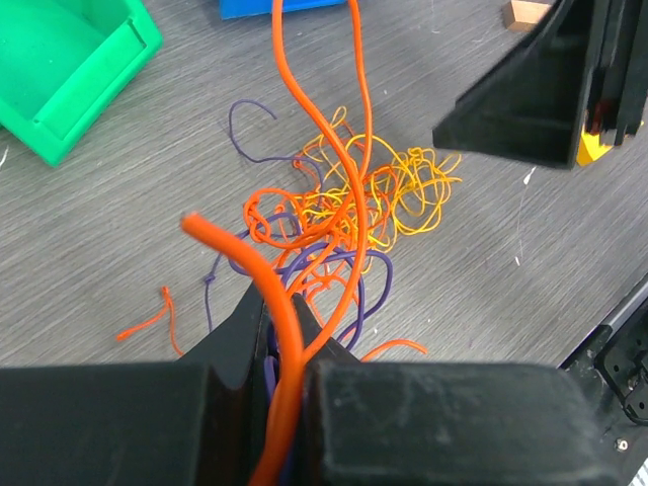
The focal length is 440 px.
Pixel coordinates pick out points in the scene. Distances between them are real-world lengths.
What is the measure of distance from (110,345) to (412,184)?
271 millimetres

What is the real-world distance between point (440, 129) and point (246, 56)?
0.597 ft

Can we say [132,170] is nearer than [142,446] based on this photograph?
No

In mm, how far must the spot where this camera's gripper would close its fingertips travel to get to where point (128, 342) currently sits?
183

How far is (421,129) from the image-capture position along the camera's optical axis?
0.406 metres

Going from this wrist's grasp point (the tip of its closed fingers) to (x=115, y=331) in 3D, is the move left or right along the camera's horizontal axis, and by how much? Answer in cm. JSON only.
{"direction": "left", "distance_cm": 12.3}

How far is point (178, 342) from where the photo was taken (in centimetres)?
29.4

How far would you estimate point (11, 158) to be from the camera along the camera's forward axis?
278mm

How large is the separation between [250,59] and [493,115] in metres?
0.205

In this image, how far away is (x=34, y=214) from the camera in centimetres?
27.7

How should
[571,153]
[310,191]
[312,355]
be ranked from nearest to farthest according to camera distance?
[312,355] < [571,153] < [310,191]

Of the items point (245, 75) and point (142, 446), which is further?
point (245, 75)

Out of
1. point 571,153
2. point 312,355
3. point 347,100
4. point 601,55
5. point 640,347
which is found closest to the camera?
point 312,355

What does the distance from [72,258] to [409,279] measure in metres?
0.256

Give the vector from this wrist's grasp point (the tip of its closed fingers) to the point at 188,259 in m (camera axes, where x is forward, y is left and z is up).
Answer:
(0.159, 0.082, 0.007)

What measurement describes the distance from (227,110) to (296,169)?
0.072m

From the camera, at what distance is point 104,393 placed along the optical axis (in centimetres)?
3.1

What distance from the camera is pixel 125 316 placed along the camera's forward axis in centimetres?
28.5

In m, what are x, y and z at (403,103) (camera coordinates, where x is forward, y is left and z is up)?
(0.405, -0.071, 0.127)

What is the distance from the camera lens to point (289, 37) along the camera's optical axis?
1.233 feet

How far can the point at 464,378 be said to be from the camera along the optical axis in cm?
3.5

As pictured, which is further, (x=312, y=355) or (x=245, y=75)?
(x=245, y=75)

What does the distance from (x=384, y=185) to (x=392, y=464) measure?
0.356 m

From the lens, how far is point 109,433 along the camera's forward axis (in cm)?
3.0

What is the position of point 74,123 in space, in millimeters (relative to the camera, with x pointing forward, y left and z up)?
(265, 159, 77)

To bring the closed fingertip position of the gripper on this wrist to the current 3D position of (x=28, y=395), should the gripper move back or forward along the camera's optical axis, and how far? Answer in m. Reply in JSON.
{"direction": "back", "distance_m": 0.118}

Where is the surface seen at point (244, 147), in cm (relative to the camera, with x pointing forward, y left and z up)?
(34.1, 6.3, 7.5)
